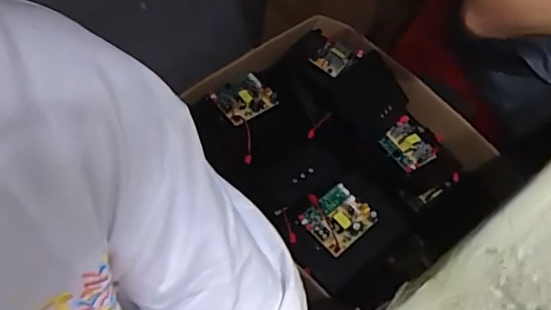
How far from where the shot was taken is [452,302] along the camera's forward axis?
48.1cm

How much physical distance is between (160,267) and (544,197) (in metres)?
0.401

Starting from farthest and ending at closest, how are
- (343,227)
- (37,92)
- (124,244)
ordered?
1. (343,227)
2. (124,244)
3. (37,92)

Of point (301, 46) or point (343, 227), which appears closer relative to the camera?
point (343, 227)

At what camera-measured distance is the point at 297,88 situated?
3.456ft

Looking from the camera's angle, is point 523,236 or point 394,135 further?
point 394,135

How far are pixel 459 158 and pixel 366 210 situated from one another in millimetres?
245

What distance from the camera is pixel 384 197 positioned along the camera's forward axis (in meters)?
0.953

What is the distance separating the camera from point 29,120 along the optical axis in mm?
235

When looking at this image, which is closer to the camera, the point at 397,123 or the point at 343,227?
the point at 343,227

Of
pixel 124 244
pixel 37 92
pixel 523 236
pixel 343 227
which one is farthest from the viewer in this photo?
pixel 343 227

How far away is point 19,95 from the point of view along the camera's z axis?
231 mm

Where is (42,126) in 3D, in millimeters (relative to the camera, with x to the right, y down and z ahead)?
(-100, -12, 238)

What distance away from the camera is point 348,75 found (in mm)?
1061

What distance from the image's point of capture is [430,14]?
1.170 meters

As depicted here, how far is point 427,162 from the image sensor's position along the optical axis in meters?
1.036

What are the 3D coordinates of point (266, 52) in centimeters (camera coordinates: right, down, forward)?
(-1.8, -20.5, 110.2)

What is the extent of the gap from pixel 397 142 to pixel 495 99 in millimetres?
192

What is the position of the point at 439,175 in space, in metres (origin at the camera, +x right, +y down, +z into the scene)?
(0.311, 0.039, 1.047)

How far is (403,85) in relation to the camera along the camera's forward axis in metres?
1.100

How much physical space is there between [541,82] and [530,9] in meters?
0.260

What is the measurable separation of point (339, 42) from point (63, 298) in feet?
2.963

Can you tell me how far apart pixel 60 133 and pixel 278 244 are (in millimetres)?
198
